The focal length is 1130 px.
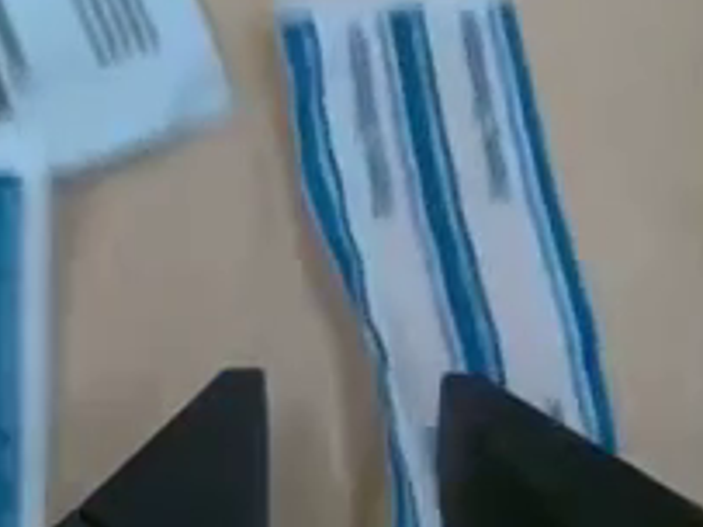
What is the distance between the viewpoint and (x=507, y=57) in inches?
6.05

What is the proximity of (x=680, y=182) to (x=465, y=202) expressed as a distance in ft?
0.101

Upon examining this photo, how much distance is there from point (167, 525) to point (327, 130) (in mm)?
82

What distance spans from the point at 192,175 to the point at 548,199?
0.155 feet

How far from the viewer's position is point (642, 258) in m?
0.154

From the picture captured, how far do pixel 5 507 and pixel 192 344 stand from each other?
0.096ft

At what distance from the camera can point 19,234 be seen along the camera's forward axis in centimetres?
13.5

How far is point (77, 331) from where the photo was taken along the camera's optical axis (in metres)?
0.135

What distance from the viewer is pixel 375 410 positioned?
14.2 centimetres

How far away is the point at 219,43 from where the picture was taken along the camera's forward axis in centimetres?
14.5

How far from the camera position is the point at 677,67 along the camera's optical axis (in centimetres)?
15.9

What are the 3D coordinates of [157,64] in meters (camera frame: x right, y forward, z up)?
(-0.025, 0.143, 0.026)

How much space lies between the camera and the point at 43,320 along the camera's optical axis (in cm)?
13.5

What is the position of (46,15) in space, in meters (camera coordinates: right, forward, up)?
(-0.039, 0.140, 0.032)

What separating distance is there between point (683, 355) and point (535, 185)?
0.097ft

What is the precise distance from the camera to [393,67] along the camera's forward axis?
0.491 feet

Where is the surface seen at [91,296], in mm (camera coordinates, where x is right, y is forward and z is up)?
(-32, 136, -4)
